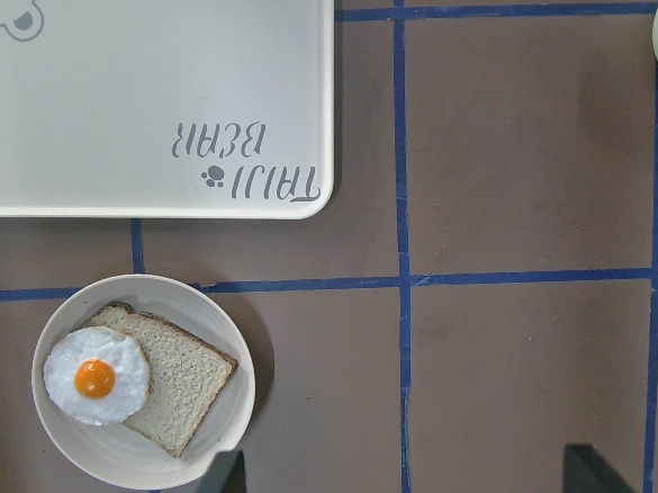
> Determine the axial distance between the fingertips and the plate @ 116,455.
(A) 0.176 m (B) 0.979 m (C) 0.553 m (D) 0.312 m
D
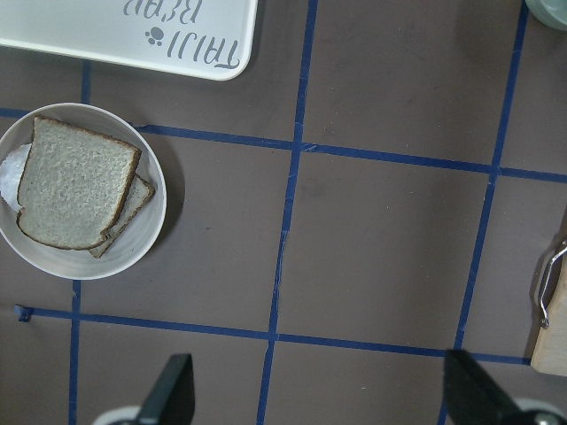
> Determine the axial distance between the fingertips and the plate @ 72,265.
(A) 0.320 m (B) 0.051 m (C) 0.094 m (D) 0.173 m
A
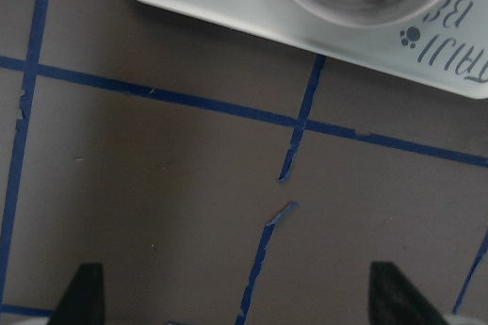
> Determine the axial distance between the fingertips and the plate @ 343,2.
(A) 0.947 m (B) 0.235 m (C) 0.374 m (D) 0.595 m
B
